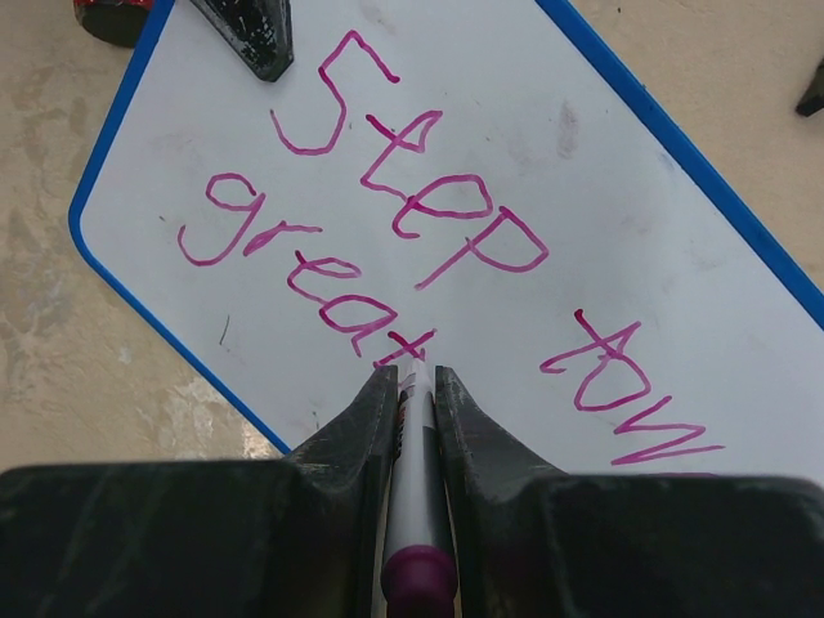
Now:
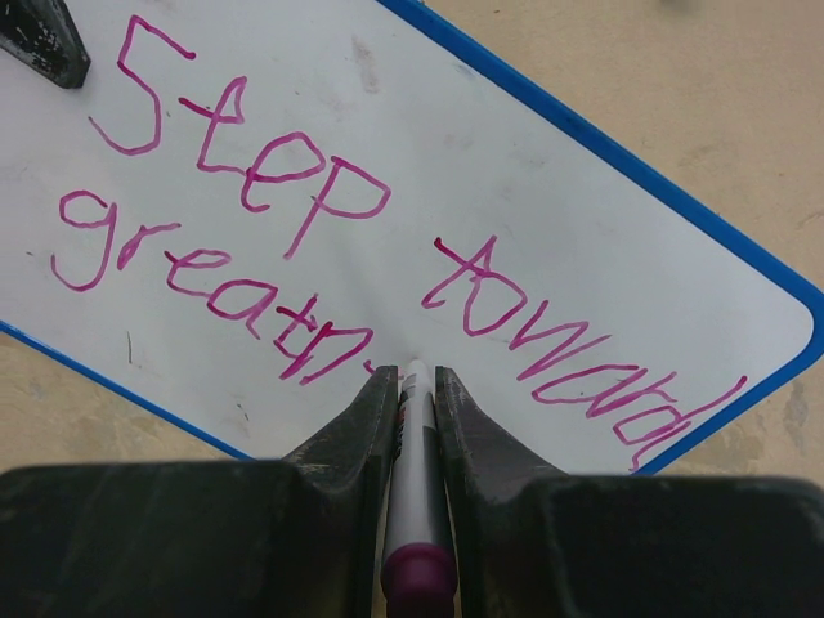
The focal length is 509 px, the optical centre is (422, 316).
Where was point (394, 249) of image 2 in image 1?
[531, 307]
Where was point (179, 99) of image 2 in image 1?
[367, 116]
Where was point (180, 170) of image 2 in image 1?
[342, 180]
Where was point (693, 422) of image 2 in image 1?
hidden
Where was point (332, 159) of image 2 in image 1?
[500, 208]
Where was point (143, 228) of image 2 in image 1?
[283, 223]
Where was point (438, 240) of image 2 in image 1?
[579, 311]
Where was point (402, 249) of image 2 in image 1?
[539, 310]
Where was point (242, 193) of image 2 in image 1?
[396, 217]
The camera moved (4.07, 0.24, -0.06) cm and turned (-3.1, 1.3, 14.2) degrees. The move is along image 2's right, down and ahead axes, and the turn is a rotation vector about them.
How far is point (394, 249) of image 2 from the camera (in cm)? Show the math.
Same point in image 1: (531, 307)
Lens distortion: small
Corrected for the turn = (531, 307) rotated by (3.1, -1.3, -14.2) degrees = (511, 255)
Shift in x = 511 - 394 = 117 px
Pixels from centre = 511 - 422 = 89 px
Depth = (focal length * move right - pixels from centre * move ahead) / shift = (509 * 4.07 - 89 * (-0.06)) / 117 = (2071.63 - (-5.34)) / 117 = 2076.97 / 117 = 17.8 cm
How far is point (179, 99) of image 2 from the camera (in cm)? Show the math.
Same point in image 1: (367, 116)
Lens distortion: small
Corrected for the turn = (367, 116) rotated by (3.1, -1.3, -14.2) degrees = (302, 105)
Shift in x = 302 - 179 = 123 px
Pixels from centre = 302 - 422 = -120 px
Depth = (focal length * move right - pixels from centre * move ahead) / shift = (509 * 4.07 - (-120) * (-0.06)) / 123 = (2071.63 - 7.2) / 123 = 2064.43 / 123 = 16.8 cm
